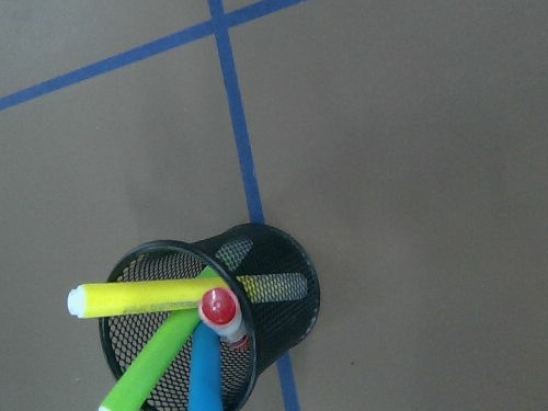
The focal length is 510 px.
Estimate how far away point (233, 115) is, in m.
0.32
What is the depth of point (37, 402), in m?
0.40
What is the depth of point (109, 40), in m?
0.36
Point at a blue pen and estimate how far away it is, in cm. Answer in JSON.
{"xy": [208, 349], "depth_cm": 22.1}
